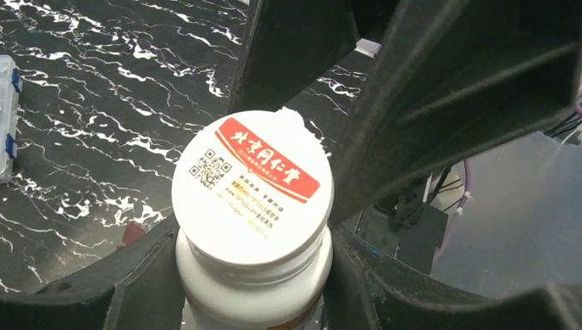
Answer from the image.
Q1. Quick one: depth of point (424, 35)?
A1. around 3.6 inches

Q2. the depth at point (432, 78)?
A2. around 4.1 inches

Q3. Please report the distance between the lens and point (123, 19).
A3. around 26.1 inches

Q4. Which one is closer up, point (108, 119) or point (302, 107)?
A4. point (108, 119)

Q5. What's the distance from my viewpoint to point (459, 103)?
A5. around 4.5 inches

